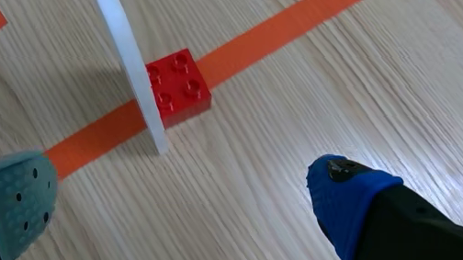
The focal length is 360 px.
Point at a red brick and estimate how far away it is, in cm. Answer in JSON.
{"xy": [177, 86], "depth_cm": 19.1}
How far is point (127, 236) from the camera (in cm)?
19.7
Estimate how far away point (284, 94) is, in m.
0.211
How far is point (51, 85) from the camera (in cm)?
21.3
